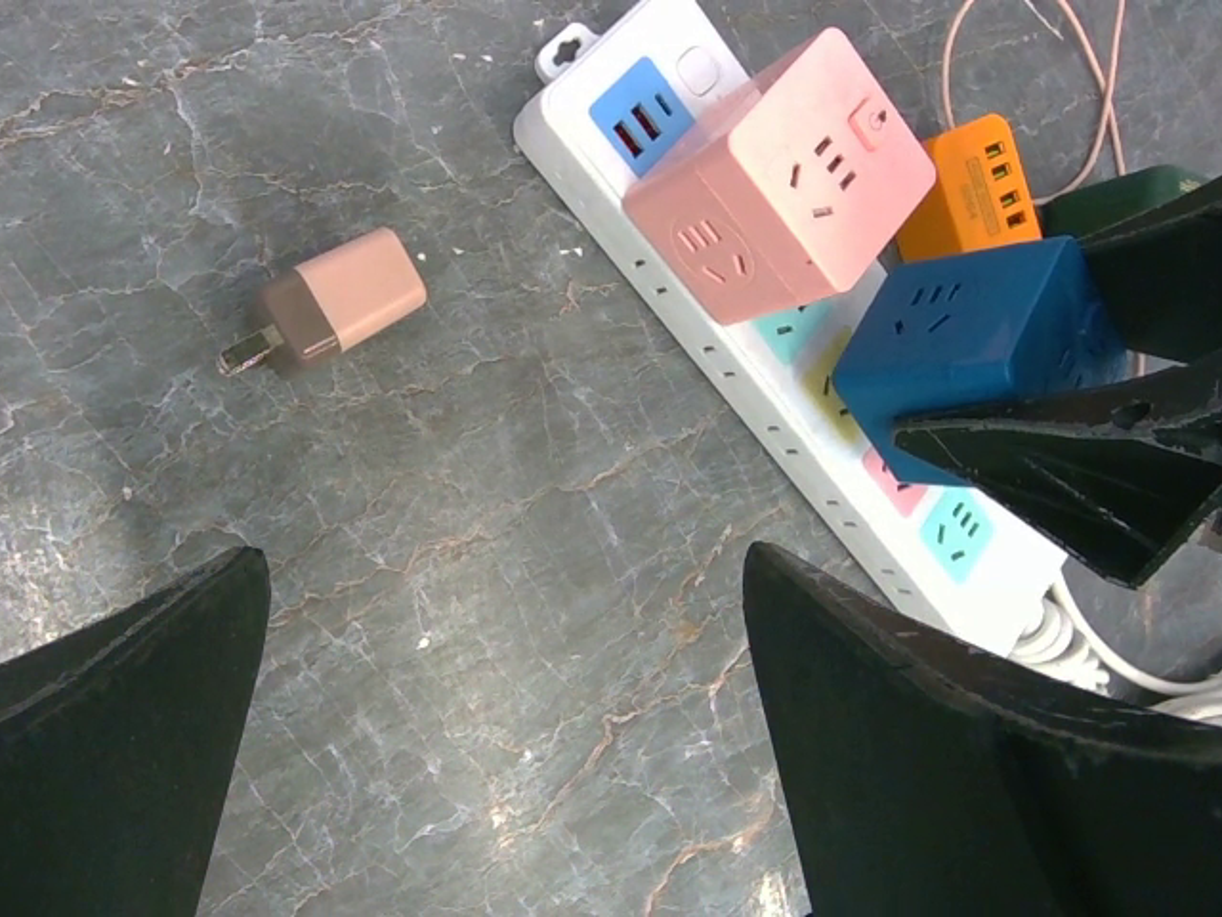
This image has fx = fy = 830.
If the robot picked up the orange USB charger seen at x=974, y=214, it would carry it to the small pink charger seen at x=772, y=205 by moving it to the left in the frame.
Camera depth of the orange USB charger seen at x=974, y=214 relative to the small tan charger seen at x=350, y=291: farther.
The small pink charger seen at x=772, y=205 is the target; the vertical direction the white power strip needs to travel in the image is up.
With the small pink charger seen at x=772, y=205 as the reference, the white power strip lies to the right in the picture.
the white power strip is the destination; in depth from the camera, the small tan charger seen at x=350, y=291 goes farther
the small pink charger seen at x=772, y=205 is the destination; in depth from the camera, the orange USB charger seen at x=974, y=214 goes closer
In this picture, the white power strip is positioned, with respect to the small tan charger seen at x=350, y=291, to the right.
The way the small tan charger seen at x=350, y=291 must go, vertically in the frame, to land at the white power strip is down.
